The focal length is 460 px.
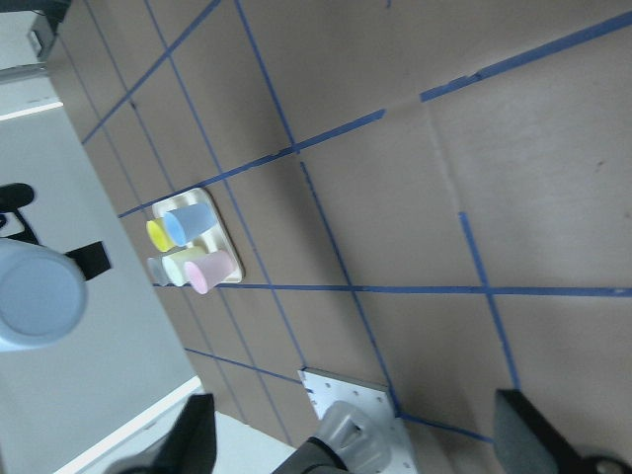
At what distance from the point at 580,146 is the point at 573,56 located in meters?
0.078

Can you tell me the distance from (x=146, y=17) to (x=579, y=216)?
783mm

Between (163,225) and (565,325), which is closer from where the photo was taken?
(565,325)

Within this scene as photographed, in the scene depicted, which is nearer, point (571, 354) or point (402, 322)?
point (571, 354)

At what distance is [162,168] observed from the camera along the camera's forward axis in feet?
3.444

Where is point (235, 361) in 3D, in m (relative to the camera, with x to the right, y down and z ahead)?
(-0.220, 0.333, 1.226)

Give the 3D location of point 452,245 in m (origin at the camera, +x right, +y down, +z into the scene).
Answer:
(0.163, 0.010, 0.556)

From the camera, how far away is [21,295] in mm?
324

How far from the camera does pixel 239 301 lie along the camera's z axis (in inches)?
41.33

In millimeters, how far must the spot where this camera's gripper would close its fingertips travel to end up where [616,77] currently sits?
362

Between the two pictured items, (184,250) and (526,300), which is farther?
(184,250)

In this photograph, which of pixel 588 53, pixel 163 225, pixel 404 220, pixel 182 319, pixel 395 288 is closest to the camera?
pixel 588 53

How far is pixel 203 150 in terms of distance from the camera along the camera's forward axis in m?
0.886

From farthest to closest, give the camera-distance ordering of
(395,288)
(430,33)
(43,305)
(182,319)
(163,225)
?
1. (182,319)
2. (163,225)
3. (395,288)
4. (430,33)
5. (43,305)

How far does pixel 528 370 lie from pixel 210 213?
2.151ft

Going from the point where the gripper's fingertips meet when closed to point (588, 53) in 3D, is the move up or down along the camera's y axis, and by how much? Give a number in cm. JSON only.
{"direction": "up", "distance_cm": 20.9}

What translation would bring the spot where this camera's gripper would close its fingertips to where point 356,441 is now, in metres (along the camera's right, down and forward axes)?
(0.057, 0.303, 0.649)

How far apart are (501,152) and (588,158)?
3.16 inches

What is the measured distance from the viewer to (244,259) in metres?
0.952

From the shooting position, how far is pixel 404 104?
1.715 ft

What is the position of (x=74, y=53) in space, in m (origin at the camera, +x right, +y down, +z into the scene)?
(-0.606, -0.456, 1.138)

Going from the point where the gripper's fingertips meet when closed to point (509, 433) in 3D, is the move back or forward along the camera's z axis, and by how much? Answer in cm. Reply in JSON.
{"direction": "back", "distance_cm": 2.5}

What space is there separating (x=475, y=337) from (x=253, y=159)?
0.448m

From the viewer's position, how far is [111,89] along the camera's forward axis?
3.517 feet

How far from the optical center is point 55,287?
0.337m

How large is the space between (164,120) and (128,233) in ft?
1.944

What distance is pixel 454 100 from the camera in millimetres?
477
